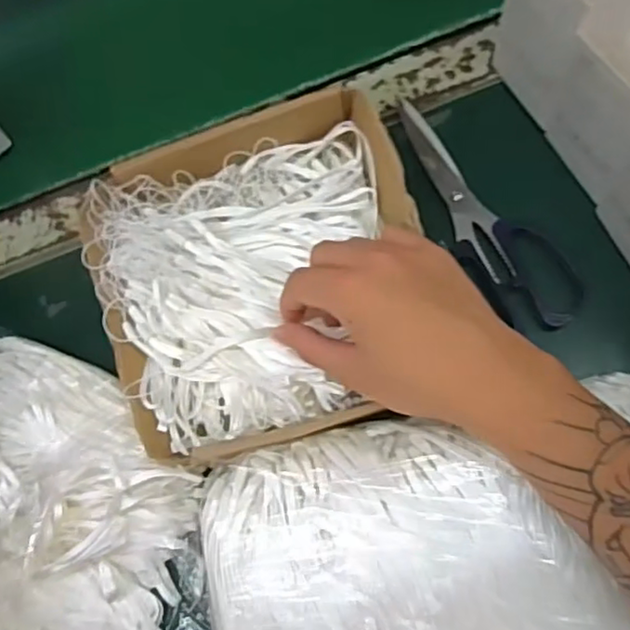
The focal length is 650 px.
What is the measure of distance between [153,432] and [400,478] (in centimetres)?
15.4

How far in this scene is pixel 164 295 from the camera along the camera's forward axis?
0.406 m

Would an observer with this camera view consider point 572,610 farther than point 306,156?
No

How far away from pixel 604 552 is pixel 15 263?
42.3cm

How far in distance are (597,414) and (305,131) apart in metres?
0.258

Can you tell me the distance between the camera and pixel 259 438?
368 millimetres

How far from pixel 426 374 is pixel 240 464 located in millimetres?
120

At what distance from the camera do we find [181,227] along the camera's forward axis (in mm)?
415

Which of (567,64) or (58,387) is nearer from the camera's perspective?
(567,64)

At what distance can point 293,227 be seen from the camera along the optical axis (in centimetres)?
42.9

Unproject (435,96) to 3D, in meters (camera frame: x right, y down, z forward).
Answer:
(0.084, -0.147, 0.463)

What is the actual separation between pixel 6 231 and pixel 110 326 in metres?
0.137

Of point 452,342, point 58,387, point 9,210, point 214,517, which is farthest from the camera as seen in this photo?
point 9,210

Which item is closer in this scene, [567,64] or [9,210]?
[567,64]

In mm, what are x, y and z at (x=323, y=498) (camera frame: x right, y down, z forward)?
(5, 101, 343)

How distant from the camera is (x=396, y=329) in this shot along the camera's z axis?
0.325 m

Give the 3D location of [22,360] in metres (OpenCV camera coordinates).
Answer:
(-0.190, 0.032, 0.424)

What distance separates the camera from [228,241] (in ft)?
1.403

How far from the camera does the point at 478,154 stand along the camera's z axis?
0.458 meters

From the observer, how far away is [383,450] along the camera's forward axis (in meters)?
0.355

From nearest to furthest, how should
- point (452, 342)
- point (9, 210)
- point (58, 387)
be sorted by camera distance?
point (452, 342), point (58, 387), point (9, 210)

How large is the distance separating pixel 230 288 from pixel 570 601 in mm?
268

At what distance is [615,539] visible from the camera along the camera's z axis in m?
0.300
